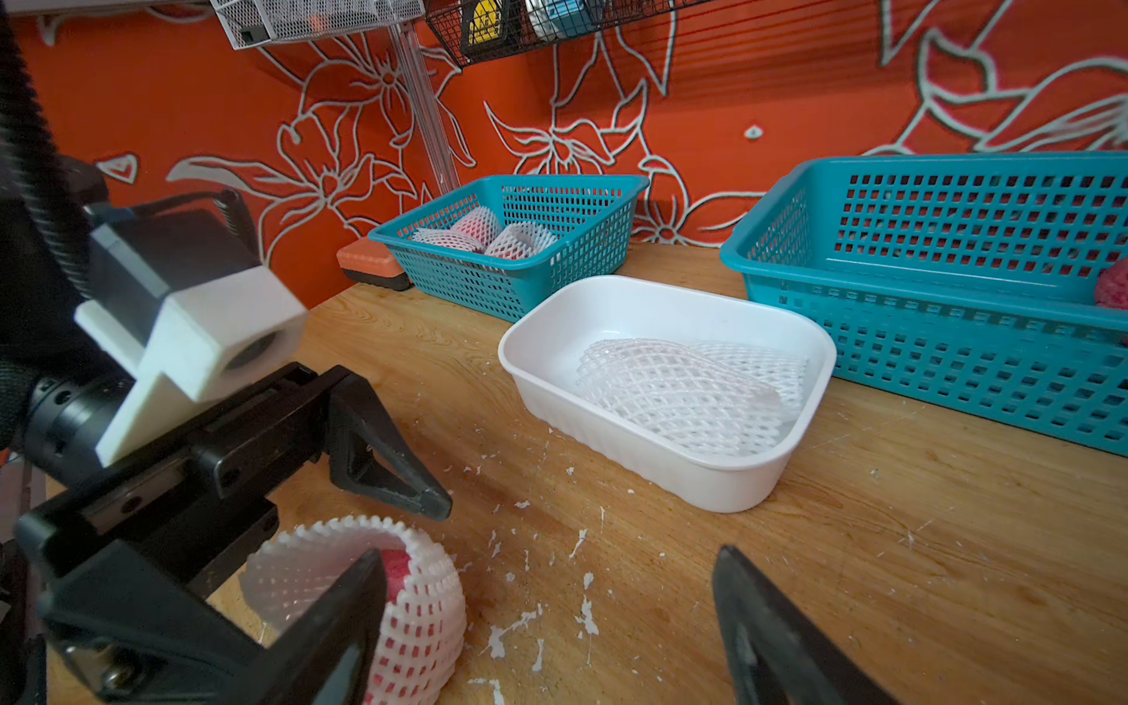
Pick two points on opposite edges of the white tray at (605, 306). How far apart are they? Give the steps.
Real size ≈ 16.7 cm
Opposite edges: (612, 460), (704, 293)
Size in the image = √((704 - 612)² + (460 - 293)²) = 191 px
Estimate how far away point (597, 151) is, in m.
0.656
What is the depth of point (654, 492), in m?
0.291
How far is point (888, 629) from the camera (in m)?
0.203
